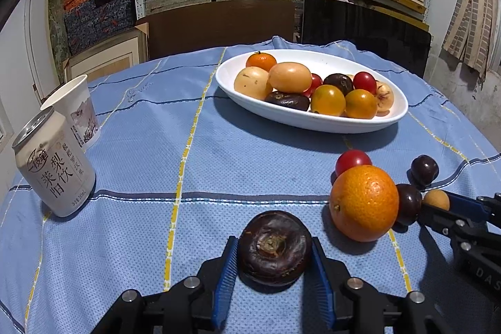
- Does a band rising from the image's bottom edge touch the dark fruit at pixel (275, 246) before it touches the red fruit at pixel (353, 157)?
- yes
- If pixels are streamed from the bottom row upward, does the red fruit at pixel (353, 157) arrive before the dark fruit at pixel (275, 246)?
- no
